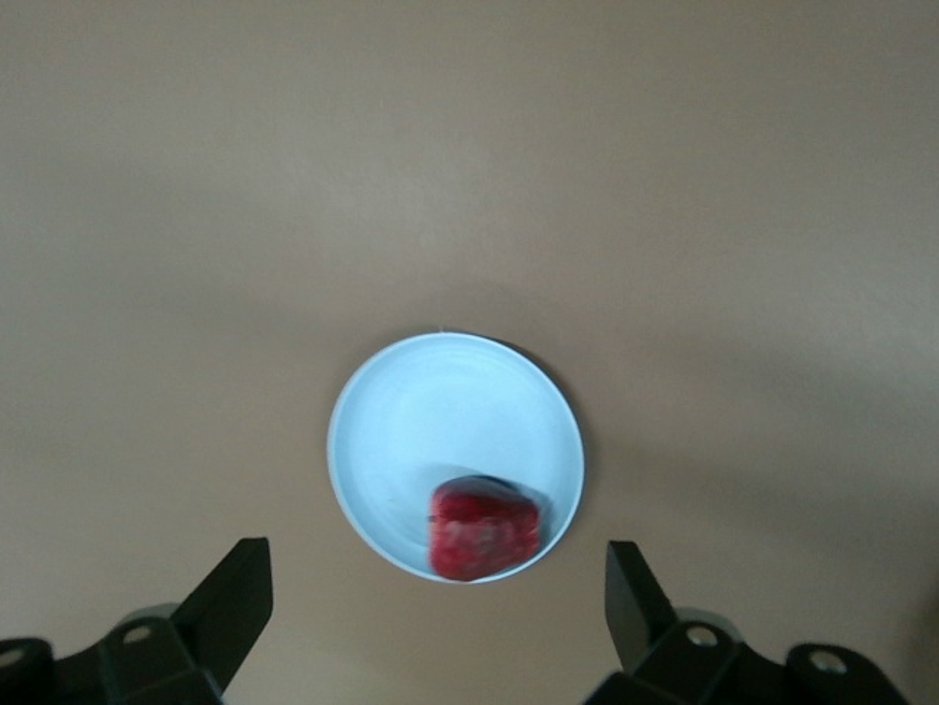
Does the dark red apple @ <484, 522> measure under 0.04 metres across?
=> No.
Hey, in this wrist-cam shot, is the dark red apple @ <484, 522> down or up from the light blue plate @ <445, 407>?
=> down
